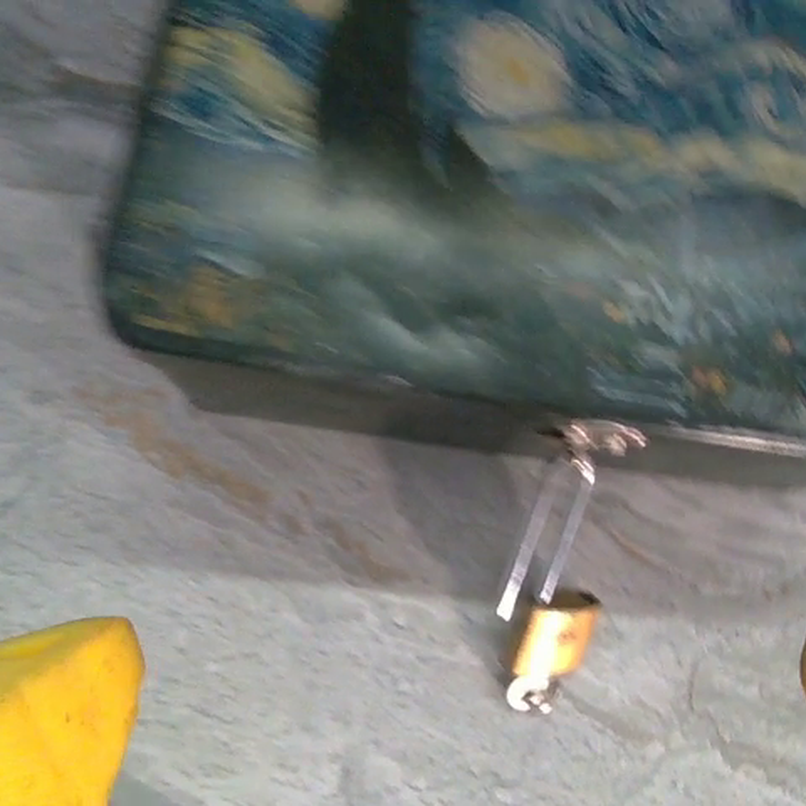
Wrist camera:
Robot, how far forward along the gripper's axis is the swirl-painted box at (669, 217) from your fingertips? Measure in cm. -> 11.1
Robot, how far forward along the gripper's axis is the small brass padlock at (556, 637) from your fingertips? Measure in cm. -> 8.9
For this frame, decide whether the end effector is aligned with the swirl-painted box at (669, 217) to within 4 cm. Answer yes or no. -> no
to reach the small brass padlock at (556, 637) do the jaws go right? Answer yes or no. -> yes
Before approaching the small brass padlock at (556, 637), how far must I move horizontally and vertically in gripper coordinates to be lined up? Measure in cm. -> 3.2 to the right, 8.9 down
